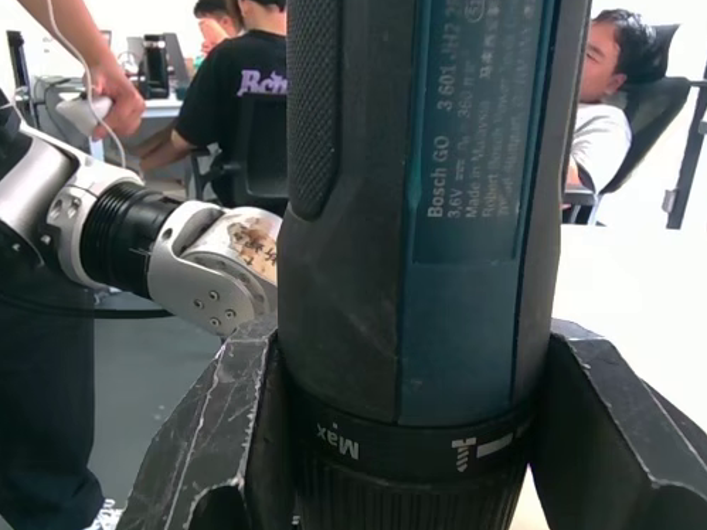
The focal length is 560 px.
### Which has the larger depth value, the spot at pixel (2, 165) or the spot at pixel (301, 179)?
spot at pixel (2, 165)

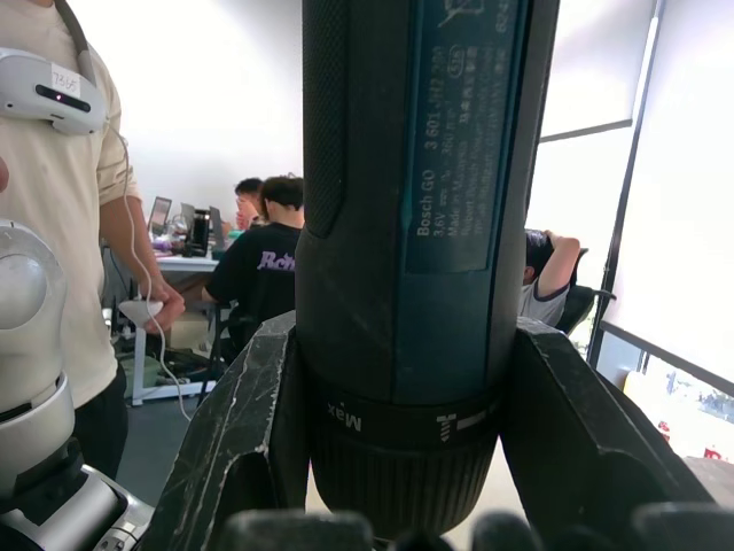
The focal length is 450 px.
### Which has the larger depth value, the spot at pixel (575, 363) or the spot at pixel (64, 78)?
spot at pixel (64, 78)

